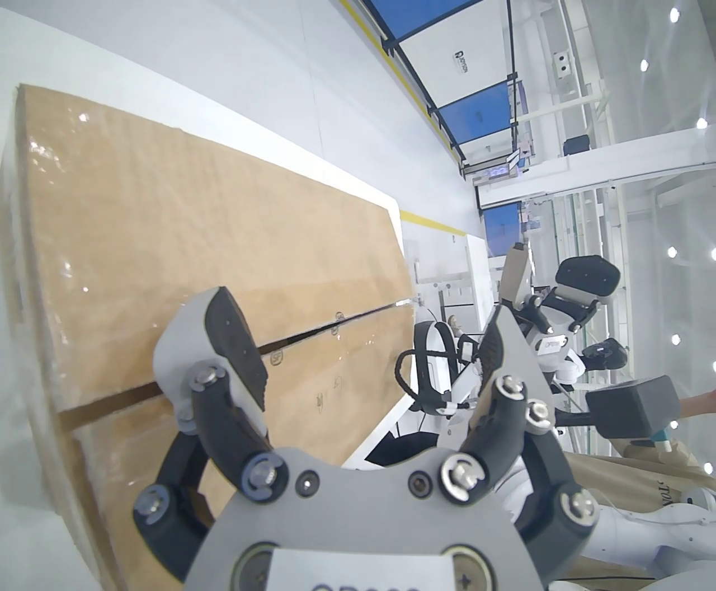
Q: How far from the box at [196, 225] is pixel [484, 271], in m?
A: About 2.131 metres, straight-line.
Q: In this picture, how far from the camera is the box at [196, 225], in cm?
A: That's 12.8 centimetres.
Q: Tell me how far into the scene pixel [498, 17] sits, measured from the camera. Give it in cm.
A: The camera is 219.1 centimetres from pixel [498, 17].
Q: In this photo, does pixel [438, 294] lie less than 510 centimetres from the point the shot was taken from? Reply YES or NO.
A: YES
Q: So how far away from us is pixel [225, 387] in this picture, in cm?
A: Maybe 7.6 centimetres.
